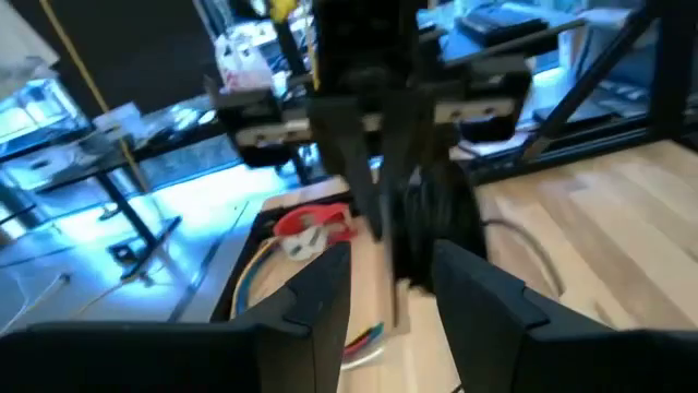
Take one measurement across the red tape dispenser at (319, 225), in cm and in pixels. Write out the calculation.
Real span ~ 12.5 cm
Endpoints: (281, 242), (349, 212)
Span in pixels = sqrt((349 - 281)**2 + (242 - 212)**2) = 74 px
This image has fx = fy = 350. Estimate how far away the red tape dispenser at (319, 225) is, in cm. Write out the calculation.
Distance = focal length * real span / span in pixels = 350 * 12.5 / 74 = 59.1 cm
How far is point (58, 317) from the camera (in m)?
2.316
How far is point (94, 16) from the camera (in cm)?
285.8
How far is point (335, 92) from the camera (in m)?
0.209
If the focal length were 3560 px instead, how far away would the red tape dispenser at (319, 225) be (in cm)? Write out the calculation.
Distance = focal length * real span / span in pixels = 3560 * 12.5 / 74 = 601.4 cm
